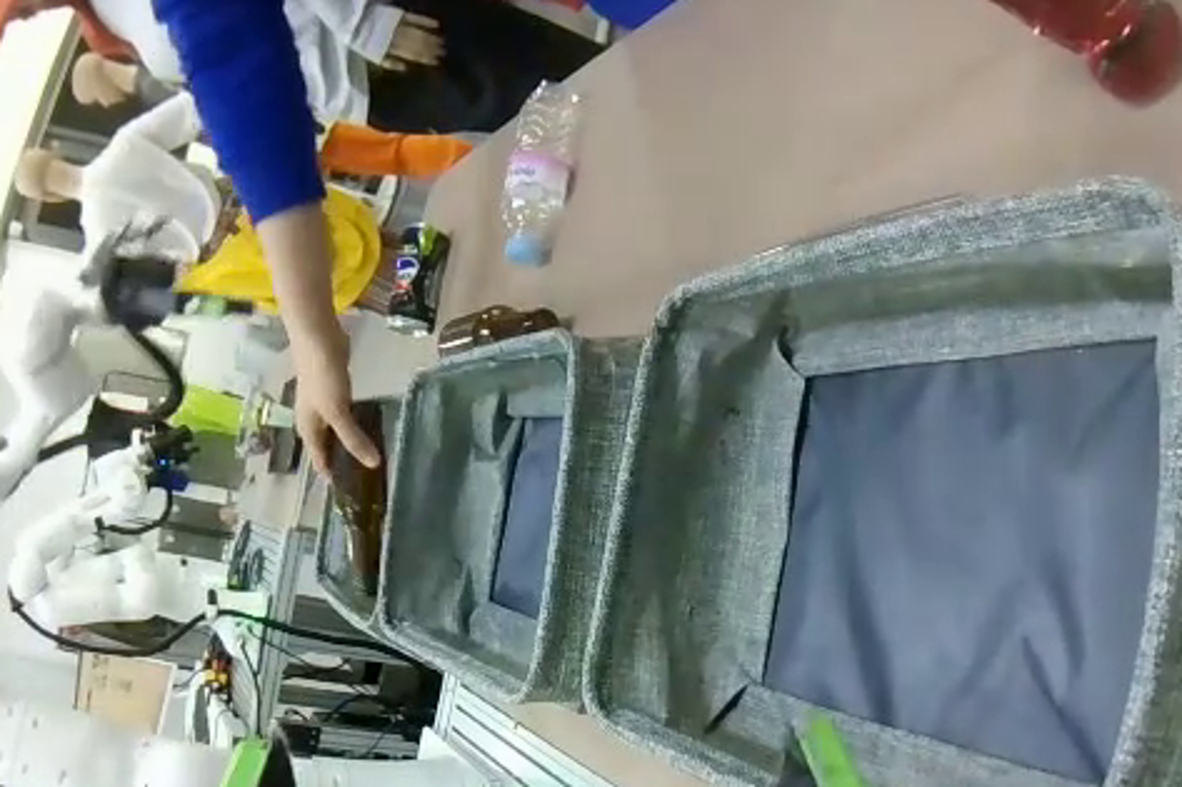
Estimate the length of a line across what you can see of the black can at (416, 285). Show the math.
True span ~ 13.4 cm
Edge pixels: (408, 334), (427, 226)
Span in pixels = sqrt((427 - 408)**2 + (334 - 226)**2) = 110 px
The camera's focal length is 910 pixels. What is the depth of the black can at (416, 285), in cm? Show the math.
Distance from the camera = focal length * true span / span in pixels = 910 * 13.4 / 110 = 110.9 cm
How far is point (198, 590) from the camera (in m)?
2.525
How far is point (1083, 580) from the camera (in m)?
0.285
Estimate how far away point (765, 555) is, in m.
0.449
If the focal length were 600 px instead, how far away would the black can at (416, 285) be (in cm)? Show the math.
Distance from the camera = focal length * true span / span in pixels = 600 * 13.4 / 110 = 73.1 cm
